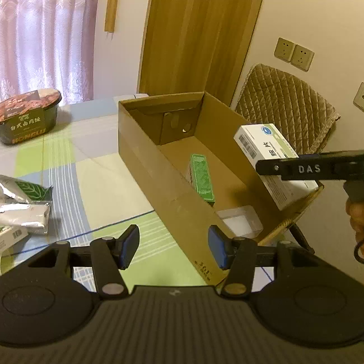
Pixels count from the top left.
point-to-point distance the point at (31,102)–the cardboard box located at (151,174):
36 centimeters.
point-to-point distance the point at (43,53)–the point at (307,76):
145 centimeters.
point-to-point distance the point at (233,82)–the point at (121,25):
57 centimeters.
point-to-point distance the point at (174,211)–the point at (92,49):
135 centimeters.
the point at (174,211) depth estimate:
29 centimeters.
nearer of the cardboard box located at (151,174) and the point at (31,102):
The cardboard box located at (151,174).
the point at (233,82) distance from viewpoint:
88 centimeters.
